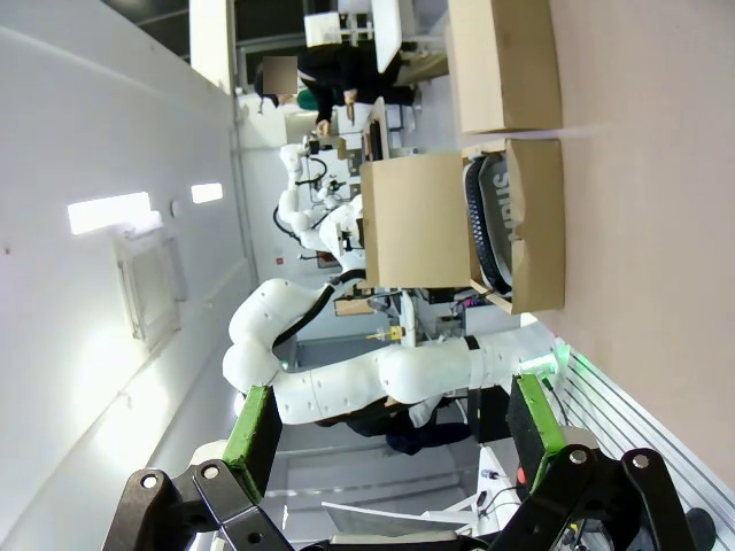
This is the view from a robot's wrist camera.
Quick one: depth of the spot at [232, 176]?
1: 11.07 meters
2: 5.54 meters
=> 2
Please determine how far apart the spot at [471, 468] and the spot at [232, 176] are.
1: 2.34 meters
2: 4.79 meters
=> 2
Tell me which of the spot at [355, 388] and the spot at [471, 468] is more distant from the lens.
1: the spot at [355, 388]
2: the spot at [471, 468]
=> 2
What's the as-the-crow-flies distance from the spot at [677, 349] to the spot at [575, 282]?
1: 0.20 meters
2: 0.05 meters
3: 0.10 meters
=> 1
If I'm looking through this camera, how far away is the spot at [236, 208]?
1: 3.62 meters
2: 5.57 meters
=> 2
In this photo, does the spot at [85, 215] lie less than 0.9 meters from the point the shot was taken from?
1: Yes
2: No
=> 2
How far is the spot at [677, 349] from where the picture was taken?
1: 0.53 meters
2: 0.33 meters
3: 0.21 meters
4: 0.84 meters
=> 2
From where this photo was taken, how far away is the spot at [575, 282]?
1: 0.32 meters
2: 0.52 meters
=> 2
